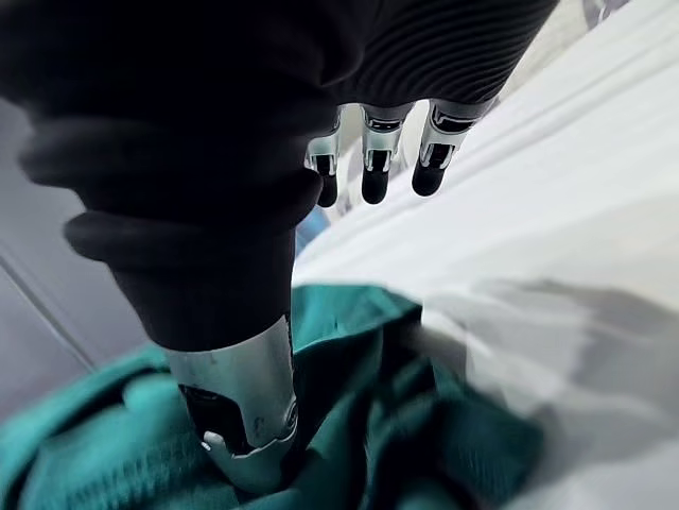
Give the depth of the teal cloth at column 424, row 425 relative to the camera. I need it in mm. Depth: 108 millimeters.
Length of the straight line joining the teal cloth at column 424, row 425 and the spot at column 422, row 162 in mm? Straight line: 118 millimeters.
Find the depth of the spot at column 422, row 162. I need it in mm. Looks like 159 millimeters.
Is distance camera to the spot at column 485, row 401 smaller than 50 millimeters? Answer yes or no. No
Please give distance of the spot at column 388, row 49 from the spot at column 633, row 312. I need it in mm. The distance is about 106 millimeters.
